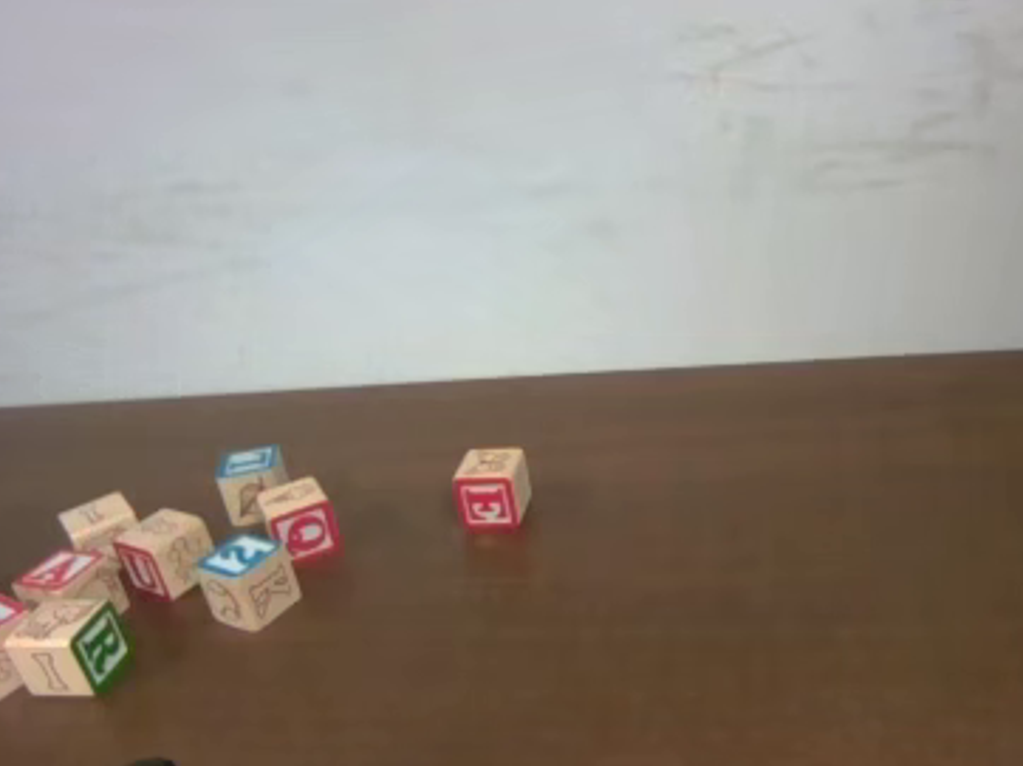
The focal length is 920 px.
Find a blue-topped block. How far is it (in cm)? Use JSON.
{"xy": [250, 580], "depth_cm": 40.6}
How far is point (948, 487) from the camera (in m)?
0.46
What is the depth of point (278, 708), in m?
0.36
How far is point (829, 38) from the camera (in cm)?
52.7
